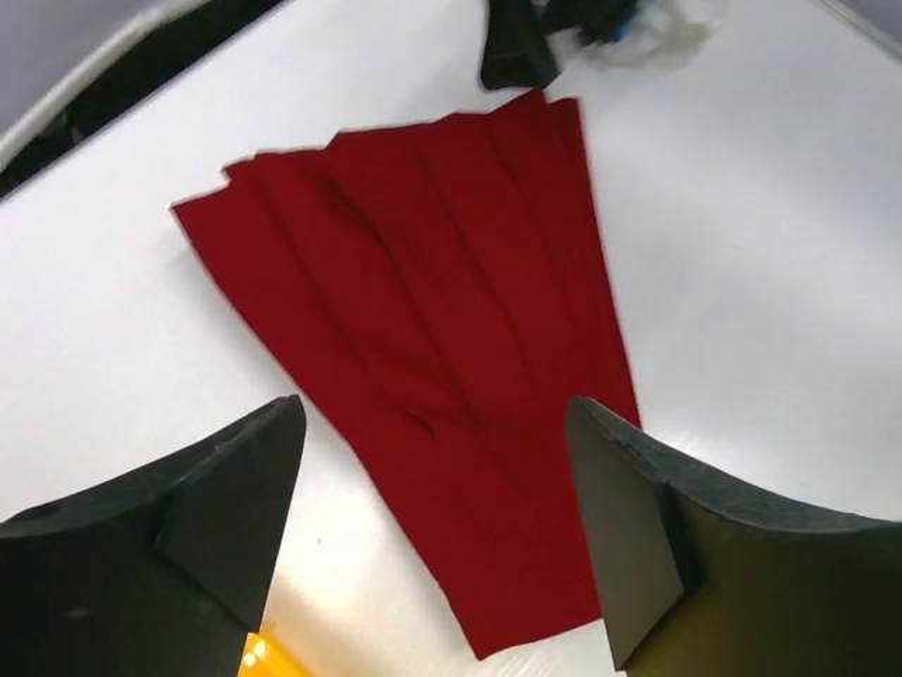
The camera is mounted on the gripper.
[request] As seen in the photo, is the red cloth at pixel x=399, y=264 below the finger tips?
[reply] No.
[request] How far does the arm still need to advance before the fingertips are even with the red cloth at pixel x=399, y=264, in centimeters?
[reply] ~24.0 cm.
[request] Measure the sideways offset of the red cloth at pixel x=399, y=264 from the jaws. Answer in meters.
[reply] 0.037 m to the left.
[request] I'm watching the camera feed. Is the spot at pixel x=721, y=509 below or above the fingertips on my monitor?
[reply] Below.
